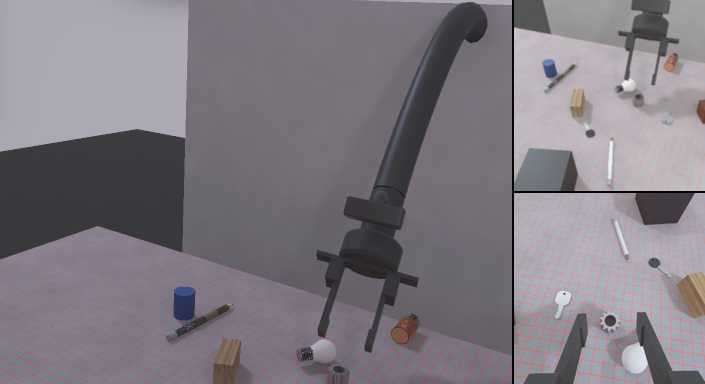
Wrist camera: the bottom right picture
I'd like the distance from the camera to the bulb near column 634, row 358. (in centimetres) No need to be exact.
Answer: 15 centimeters
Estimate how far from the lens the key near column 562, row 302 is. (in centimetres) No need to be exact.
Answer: 20 centimeters
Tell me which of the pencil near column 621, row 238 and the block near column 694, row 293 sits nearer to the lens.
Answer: the block
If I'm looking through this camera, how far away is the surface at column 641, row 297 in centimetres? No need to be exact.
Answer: 22 centimeters
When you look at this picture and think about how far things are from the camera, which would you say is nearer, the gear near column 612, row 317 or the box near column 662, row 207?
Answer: the gear
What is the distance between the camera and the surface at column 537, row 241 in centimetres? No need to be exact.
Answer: 25 centimeters
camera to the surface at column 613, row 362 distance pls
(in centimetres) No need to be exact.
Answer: 18 centimeters
